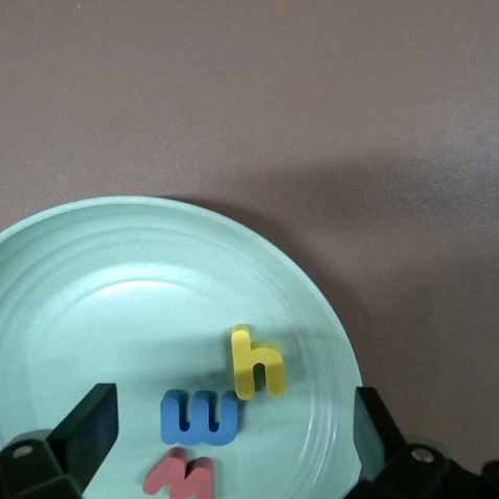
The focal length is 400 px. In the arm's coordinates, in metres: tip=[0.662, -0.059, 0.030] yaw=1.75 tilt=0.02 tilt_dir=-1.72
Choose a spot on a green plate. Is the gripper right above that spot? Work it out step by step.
Green plate: at (126, 291)
Where the gripper would land: (240, 383)
Gap right in the picture ≈ -0.054 m
Gap up in the picture ≈ 0.043 m
Picture right, in the arm's axes = (cos(yaw), sin(yaw)) = (cos(1.75), sin(1.75)) = (-0.178, 0.984)
Picture up, in the arm's axes = (-sin(yaw), cos(yaw)) = (-0.984, -0.178)
Move = gap right * picture right + gap up * picture up = -0.054 * (-0.178, 0.984) + 0.043 * (-0.984, -0.178) = (-0.033, -0.061) m
Goal = tip + move = (0.662, -0.059) + (-0.033, -0.061) = (0.629, -0.120) m
Length of the move = sqrt((-0.033)^2 + (-0.061)^2) = 0.069 m
Lined up (within 0.02 m)? 0.069 >= 0.02, so no
